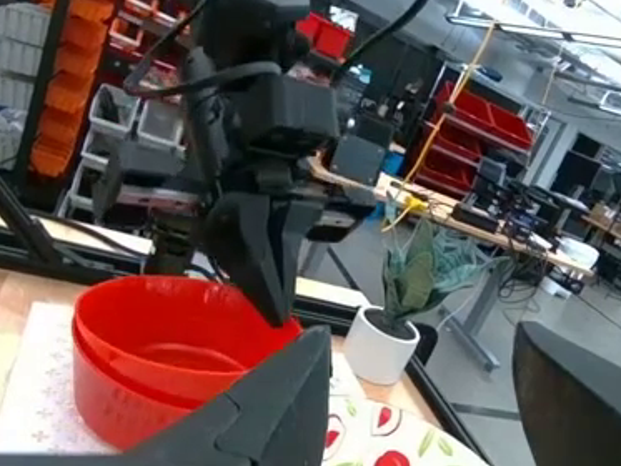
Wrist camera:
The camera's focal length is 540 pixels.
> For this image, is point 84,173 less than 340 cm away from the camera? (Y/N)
Y.
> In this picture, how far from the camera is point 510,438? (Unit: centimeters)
About 241.3 cm.
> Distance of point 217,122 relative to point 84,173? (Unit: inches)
About 93.3 in.
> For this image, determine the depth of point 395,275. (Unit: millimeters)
About 705 mm.
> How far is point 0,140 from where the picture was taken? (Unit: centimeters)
About 264.6 cm.
